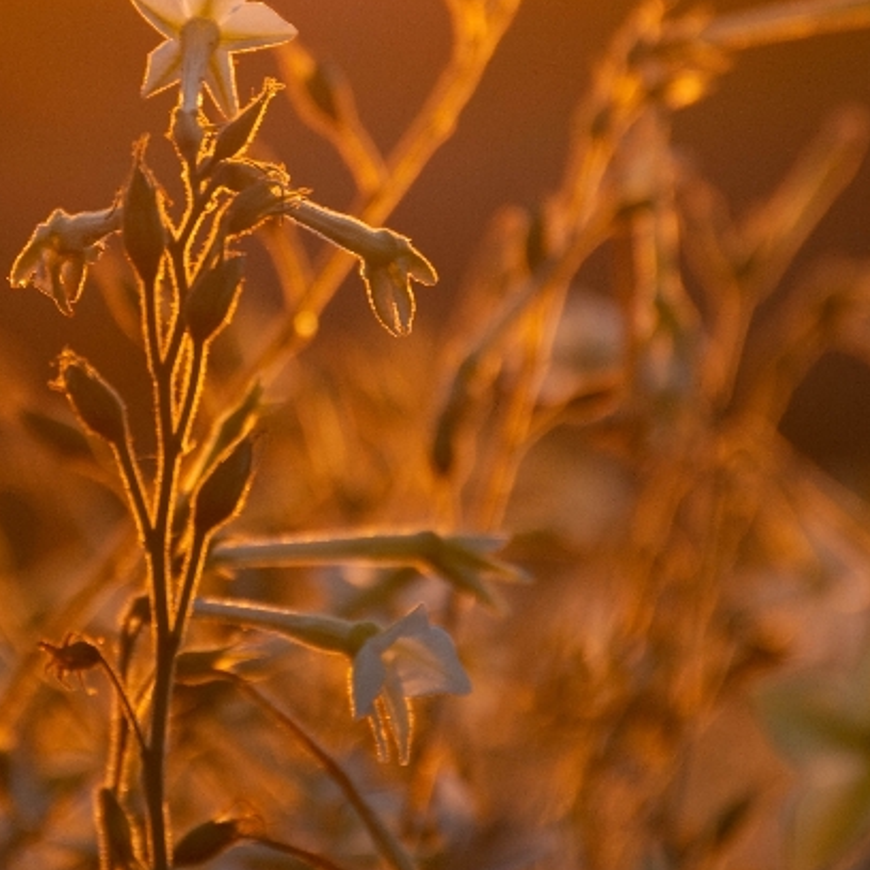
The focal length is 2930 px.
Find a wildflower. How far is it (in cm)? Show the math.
Location: (387, 549)
Edge pixels: (216, 549), (527, 574)
Apparent size = sqrt((527 - 216)**2 + (574 - 549)**2) = 312 px
Real size ~ 4.2 cm
Depth = focal length * real size / apparent size = 2930 * 4.2 / 312 = 39.4 cm
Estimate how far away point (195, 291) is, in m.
0.337
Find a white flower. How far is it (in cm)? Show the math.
Location: (369, 659)
Edge pixels: (201, 600), (470, 694)
Apparent size = sqrt((470 - 201)**2 + (694 - 600)**2) = 285 px
Real size ~ 3.6 cm
Depth = focal length * real size / apparent size = 2930 * 3.6 / 285 = 37.0 cm
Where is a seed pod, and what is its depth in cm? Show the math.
Location: (143, 224)
Edge pixels: (137, 158), (148, 286)
Apparent size = sqrt((148 - 137)**2 + (286 - 158)**2) = 128 px
Real size ~ 1.5 cm
Depth = focal length * real size / apparent size = 2930 * 1.5 / 128 = 34.3 cm
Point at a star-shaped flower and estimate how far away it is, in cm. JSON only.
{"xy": [203, 30], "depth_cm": 35.9}
